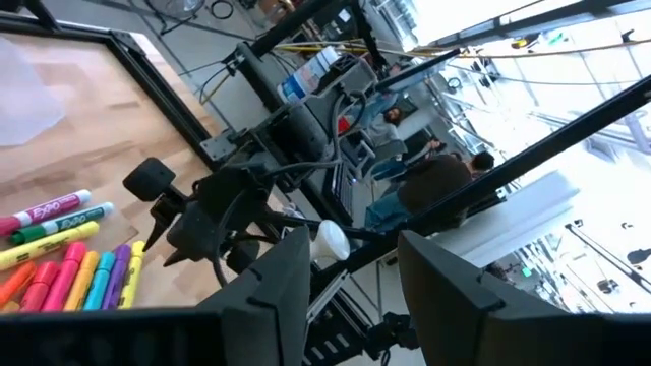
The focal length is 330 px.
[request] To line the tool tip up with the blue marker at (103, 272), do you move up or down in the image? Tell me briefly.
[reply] Down from the camera's view.
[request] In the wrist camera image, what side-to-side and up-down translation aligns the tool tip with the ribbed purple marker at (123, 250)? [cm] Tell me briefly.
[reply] Slide 28.9 cm left and 17.8 cm down.
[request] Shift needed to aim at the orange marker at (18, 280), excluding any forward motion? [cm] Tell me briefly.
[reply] Jog 32.4 cm left and 14.7 cm down.
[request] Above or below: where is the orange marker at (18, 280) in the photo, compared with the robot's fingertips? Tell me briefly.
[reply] In the photo, the orange marker at (18, 280) is below the robot's fingertips.
